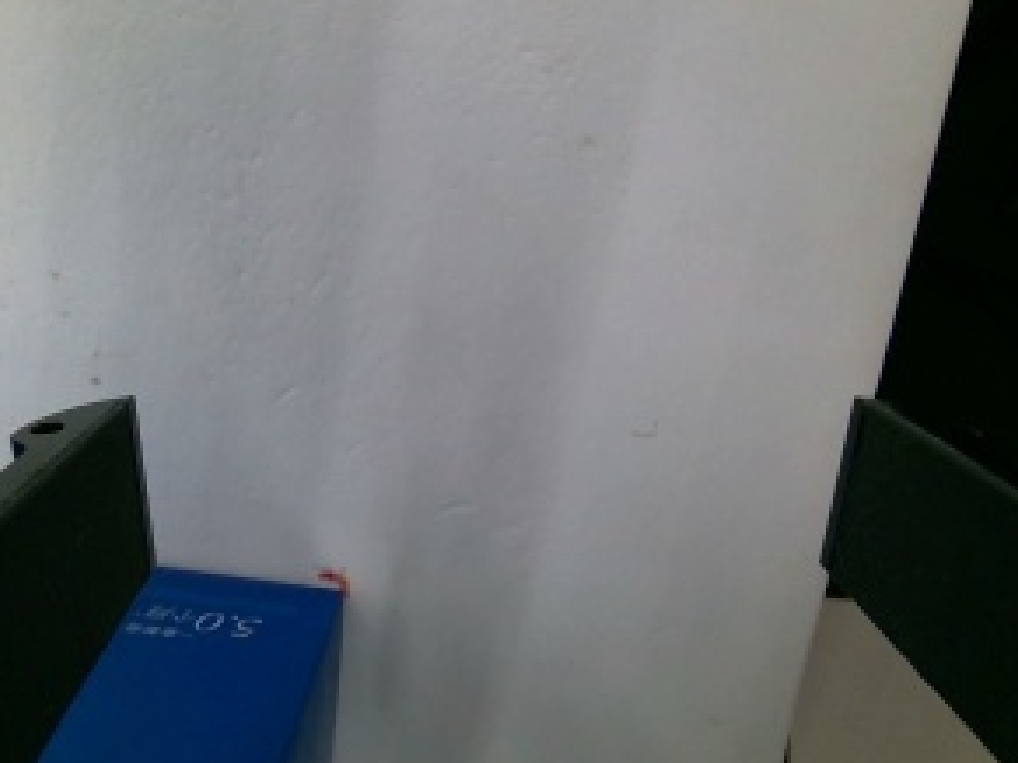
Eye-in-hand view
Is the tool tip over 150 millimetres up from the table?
Nope.
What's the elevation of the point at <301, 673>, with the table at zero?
Measured up from the table, the point at <301, 673> is at 45 millimetres.
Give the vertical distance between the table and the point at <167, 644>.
Measured up from the table, the point at <167, 644> is at 41 millimetres.
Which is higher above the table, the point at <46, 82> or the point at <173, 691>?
Of the point at <46, 82> and the point at <173, 691>, the point at <173, 691> is higher.
